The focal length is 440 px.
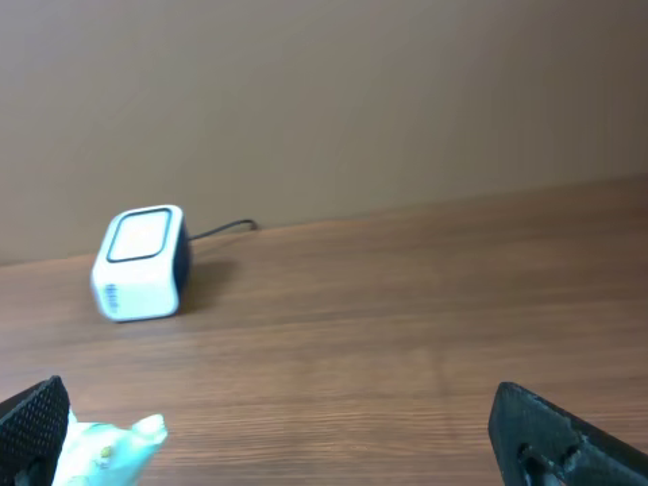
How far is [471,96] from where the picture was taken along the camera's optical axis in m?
0.56

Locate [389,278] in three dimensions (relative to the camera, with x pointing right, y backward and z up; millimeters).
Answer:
(68, -474, -38)

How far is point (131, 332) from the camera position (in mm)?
444

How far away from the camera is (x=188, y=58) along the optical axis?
1.745ft

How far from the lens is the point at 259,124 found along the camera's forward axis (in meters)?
0.57

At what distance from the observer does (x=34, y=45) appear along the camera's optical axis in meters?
0.52

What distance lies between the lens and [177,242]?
477mm

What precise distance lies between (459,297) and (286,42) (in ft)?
1.17

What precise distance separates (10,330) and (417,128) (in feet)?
1.84

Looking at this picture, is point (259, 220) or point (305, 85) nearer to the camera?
point (305, 85)

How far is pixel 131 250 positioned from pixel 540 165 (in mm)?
526

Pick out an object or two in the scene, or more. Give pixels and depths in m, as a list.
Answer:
- scanner (139,263): 0.448 m

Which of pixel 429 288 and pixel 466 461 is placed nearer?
pixel 466 461

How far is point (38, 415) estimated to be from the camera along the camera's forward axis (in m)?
0.08

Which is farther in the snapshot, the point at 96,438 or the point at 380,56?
the point at 380,56

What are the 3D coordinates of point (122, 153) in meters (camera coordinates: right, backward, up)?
(-0.282, -0.585, 0.126)

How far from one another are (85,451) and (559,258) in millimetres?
452

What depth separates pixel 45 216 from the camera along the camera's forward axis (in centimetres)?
62.5
